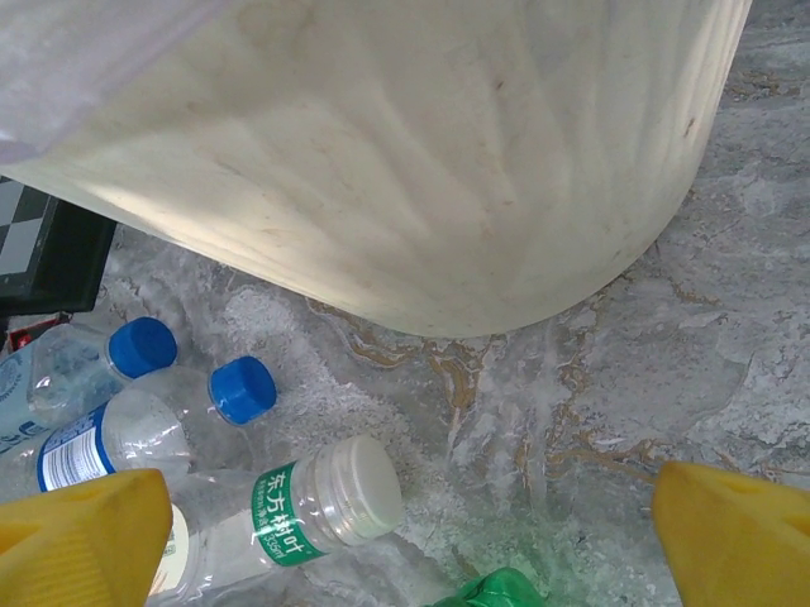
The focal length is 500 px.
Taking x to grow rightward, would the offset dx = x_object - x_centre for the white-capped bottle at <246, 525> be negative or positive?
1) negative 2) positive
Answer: 1) negative
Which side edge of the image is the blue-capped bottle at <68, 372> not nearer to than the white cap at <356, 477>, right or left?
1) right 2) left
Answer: 1) right
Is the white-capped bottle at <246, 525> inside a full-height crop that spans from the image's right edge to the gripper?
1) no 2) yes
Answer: 1) no
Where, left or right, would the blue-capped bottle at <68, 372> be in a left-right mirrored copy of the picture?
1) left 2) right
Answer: 2) right
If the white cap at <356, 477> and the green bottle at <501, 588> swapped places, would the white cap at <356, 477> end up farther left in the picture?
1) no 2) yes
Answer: 1) no
